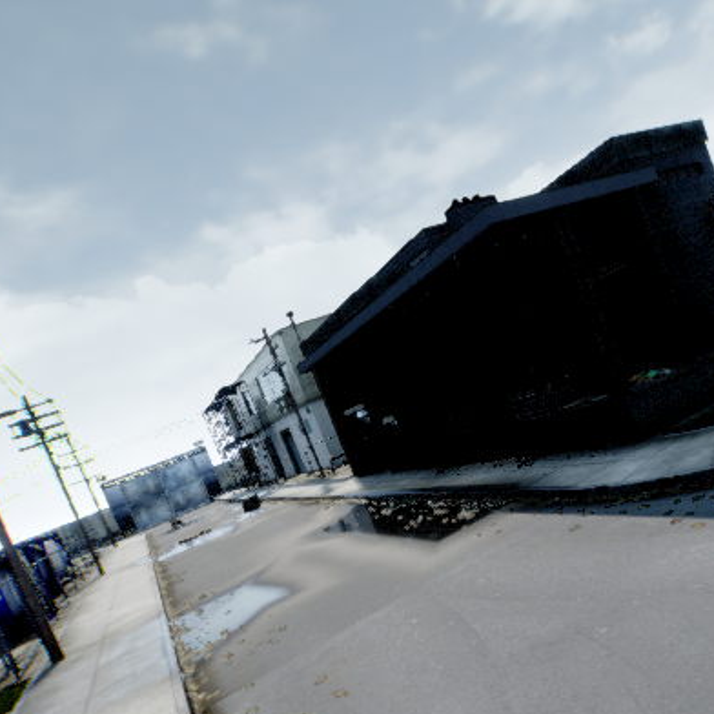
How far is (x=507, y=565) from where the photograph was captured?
867 cm

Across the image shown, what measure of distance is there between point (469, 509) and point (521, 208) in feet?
22.6

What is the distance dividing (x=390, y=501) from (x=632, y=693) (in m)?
14.6

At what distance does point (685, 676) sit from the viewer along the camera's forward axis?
14.3ft

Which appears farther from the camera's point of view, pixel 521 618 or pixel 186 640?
pixel 186 640

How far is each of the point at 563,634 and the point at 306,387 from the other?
34.1 m

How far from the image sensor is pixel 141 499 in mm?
66681

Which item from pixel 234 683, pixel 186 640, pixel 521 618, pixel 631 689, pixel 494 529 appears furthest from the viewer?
pixel 186 640

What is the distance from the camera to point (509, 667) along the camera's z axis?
5668mm

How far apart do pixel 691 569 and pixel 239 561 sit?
15674 millimetres

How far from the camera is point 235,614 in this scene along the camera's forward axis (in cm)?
1245

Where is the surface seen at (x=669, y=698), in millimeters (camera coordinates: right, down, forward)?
(2540, 2784, 4183)

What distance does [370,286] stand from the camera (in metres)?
21.1

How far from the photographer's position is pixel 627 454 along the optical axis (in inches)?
461

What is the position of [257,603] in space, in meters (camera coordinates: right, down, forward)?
(-2.19, 5.54, 12.62)

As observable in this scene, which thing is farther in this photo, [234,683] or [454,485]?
[454,485]

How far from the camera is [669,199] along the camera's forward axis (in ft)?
51.9

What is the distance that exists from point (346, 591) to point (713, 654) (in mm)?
7412

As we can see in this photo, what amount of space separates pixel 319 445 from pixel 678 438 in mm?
30897

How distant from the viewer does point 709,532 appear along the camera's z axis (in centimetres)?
687

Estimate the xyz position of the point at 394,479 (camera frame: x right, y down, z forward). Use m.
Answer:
(1.50, 4.91, 22.30)

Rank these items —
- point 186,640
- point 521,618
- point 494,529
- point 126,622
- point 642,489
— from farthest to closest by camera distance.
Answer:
point 126,622, point 186,640, point 494,529, point 642,489, point 521,618

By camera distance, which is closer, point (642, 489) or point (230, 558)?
point (642, 489)
